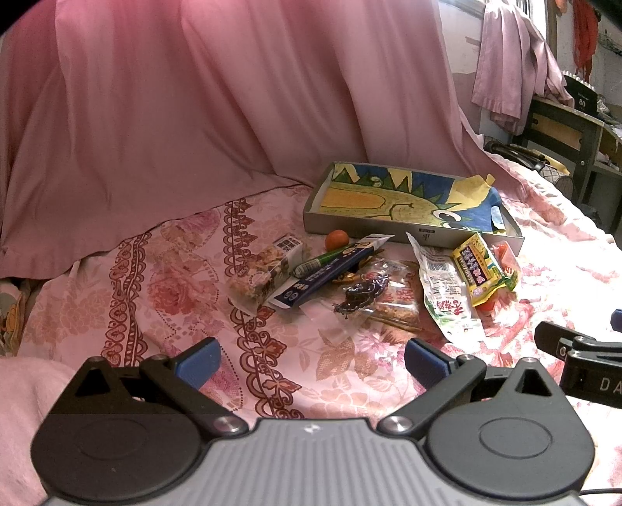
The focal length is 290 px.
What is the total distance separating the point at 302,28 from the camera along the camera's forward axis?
1.483 ft

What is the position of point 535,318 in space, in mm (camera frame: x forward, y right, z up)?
(302, 301, -66)

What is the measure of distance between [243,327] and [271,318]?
0.03 m

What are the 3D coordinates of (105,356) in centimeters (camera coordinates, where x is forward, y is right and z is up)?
(24.3, -22.5, -9.4)

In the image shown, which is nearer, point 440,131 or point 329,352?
point 329,352

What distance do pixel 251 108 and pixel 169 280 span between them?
0.36 meters

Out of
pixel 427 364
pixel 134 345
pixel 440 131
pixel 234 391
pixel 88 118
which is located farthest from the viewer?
pixel 440 131

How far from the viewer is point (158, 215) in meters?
0.44

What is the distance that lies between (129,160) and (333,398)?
553 mm

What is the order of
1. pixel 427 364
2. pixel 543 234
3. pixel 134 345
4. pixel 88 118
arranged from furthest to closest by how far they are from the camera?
1. pixel 543 234
2. pixel 88 118
3. pixel 134 345
4. pixel 427 364

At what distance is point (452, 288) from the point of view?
0.33m

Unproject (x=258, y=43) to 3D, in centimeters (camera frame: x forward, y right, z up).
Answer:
(42.1, -10.5, 43.7)

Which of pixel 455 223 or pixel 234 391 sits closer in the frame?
pixel 234 391

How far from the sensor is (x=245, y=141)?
55.1 cm

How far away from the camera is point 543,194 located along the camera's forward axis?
467 mm

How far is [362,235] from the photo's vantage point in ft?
1.37

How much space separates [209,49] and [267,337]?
492 mm

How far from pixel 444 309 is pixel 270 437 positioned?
30.5 centimetres

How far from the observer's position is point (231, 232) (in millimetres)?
433

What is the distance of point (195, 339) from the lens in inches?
11.00

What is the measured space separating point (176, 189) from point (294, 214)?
24.4 cm

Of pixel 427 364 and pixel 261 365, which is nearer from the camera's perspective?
pixel 427 364

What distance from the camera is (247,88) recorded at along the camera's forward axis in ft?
1.50
